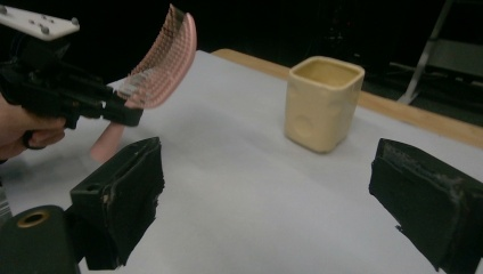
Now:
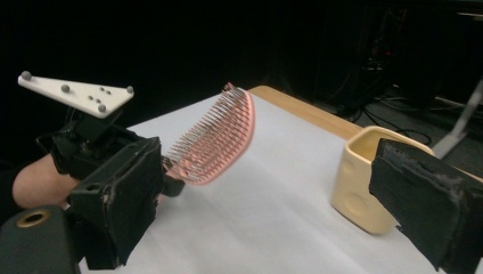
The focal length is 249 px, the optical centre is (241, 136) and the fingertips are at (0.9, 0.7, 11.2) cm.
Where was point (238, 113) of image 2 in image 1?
[182, 32]
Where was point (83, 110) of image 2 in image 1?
[25, 31]
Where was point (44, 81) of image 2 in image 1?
out of view
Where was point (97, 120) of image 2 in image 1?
[41, 44]
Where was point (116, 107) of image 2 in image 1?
[61, 34]
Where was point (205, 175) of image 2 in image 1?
[158, 96]
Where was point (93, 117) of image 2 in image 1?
[37, 38]
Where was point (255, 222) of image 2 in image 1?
[216, 154]
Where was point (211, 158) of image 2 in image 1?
[160, 77]
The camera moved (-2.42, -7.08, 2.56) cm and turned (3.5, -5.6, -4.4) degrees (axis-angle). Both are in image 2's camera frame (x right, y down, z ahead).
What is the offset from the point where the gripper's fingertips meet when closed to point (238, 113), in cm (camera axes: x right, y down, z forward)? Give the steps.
Match in image 1: (182, 32)
Lens distortion: small
With the camera's turn undone = (182, 32) rotated by (-3.5, 5.6, 4.4) degrees = (215, 48)
Shift in y = 48 - 113 = -65 px
Pixels from centre = 48 - 136 = -88 px
Depth = (focal length · move down - pixels from centre · move ahead) / shift = (249 · (-7.08) - (-88) · 2.56) / (-65) = (-1762.92 - (-225.28)) / (-65) = -1537.64 / (-65) = 23.7 cm
Right of the camera = (x - centre x) · depth / focal length = (238 - 241) · 23.7 / 249 = -0.3 cm
Down from the camera = (y - centre y) · depth / focal length = (113 - 136) · 23.7 / 249 = -2.2 cm
Offset = (right, down, depth) - fingertips = (-0.3, -2.2, 23.7) - (0.9, 0.7, 11.2) = (-1.2, -2.9, 12.5) cm
Would the fingertips close on that exact spot? no
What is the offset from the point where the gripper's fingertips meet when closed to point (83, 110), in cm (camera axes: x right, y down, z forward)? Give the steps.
Match in image 1: (25, 31)
Lens distortion: small
With the camera's turn undone = (25, 31) rotated by (-3.5, 5.6, 4.4) degrees = (76, 42)
Shift in y = 42 - 110 = -68 px
Pixels from centre = 42 - 136 = -94 px
Depth = (focal length · move down - pixels from centre · move ahead) / shift = (249 · (-7.08) - (-94) · 2.56) / (-68) = (-1762.92 - (-240.64)) / (-68) = -1522.28 / (-68) = 22.4 cm
Right of the camera = (x - centre x) · depth / focal length = (83 - 241) · 22.4 / 249 = -14.2 cm
Down from the camera = (y - centre y) · depth / focal length = (110 - 136) · 22.4 / 249 = -2.3 cm
Offset = (right, down, depth) - fingertips = (-14.2, -2.3, 22.4) - (0.9, 0.7, 11.2) = (-15.1, -3.0, 11.2) cm
Would the fingertips close on that exact spot? no
